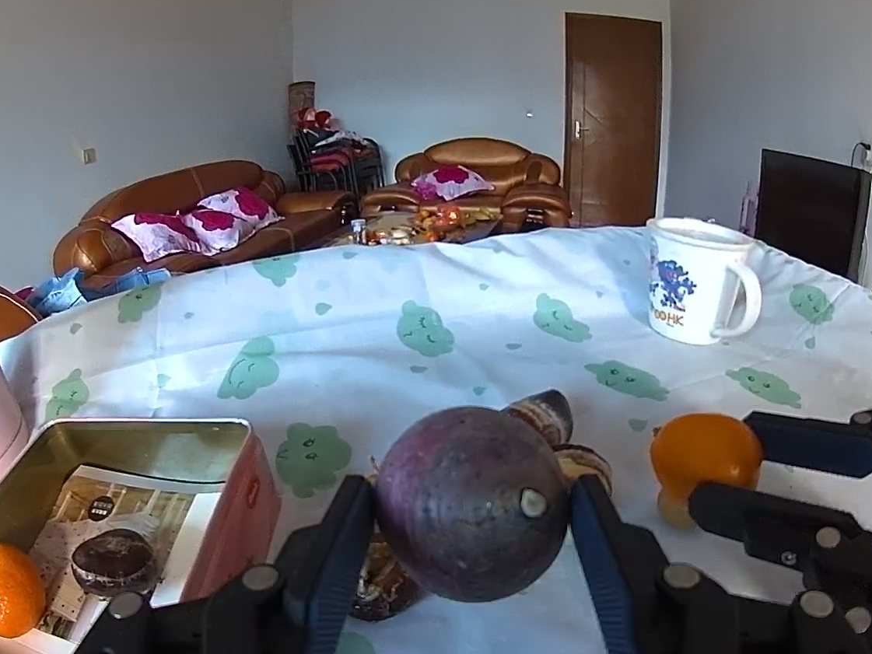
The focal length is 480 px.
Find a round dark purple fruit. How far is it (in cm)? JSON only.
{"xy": [474, 502], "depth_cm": 10.0}
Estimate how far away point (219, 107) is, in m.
2.916
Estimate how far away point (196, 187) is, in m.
2.560
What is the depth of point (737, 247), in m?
0.336
